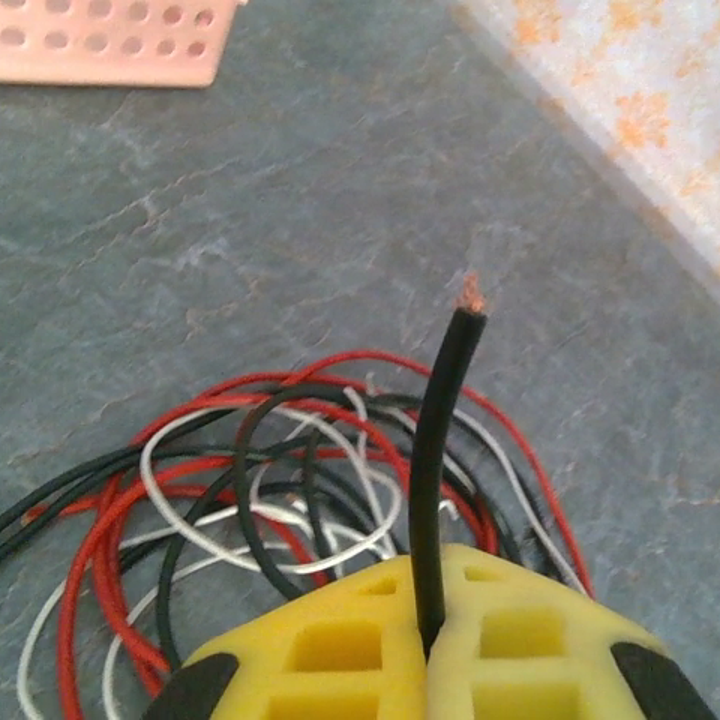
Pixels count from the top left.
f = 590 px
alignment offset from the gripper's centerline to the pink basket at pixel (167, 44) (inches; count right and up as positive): -5, 3
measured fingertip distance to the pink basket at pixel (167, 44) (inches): 11
